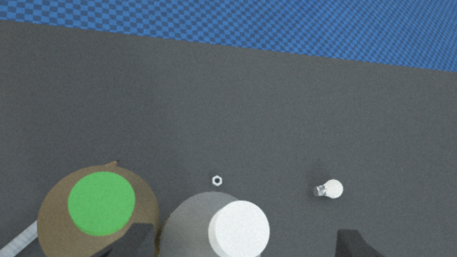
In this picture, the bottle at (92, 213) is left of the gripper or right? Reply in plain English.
Measured against the claw, the bottle at (92, 213) lies left.
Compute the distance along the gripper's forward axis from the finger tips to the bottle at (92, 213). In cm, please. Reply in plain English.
In the pointing direction, the distance still to close between the jaws and the bottle at (92, 213) is 3.7 cm.
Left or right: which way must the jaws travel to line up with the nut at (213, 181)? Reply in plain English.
Relative to my fingers, the nut at (213, 181) is on my left.
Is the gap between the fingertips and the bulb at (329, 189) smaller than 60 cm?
yep
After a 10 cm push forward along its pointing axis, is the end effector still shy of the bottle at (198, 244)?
nope
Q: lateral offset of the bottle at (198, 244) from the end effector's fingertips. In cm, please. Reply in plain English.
I need to move sideways to line up with the bottle at (198, 244), and the move is 2.8 cm left.
